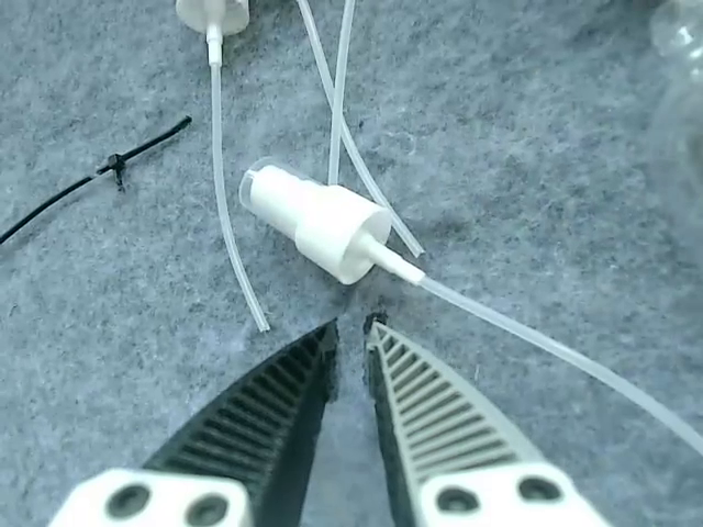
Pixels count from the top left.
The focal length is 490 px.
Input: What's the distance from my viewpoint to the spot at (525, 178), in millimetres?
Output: 133 mm.
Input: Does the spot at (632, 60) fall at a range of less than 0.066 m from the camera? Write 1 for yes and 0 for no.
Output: 0
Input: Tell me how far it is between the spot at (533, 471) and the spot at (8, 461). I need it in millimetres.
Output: 201 mm
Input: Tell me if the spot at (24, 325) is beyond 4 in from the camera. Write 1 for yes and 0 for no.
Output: 1
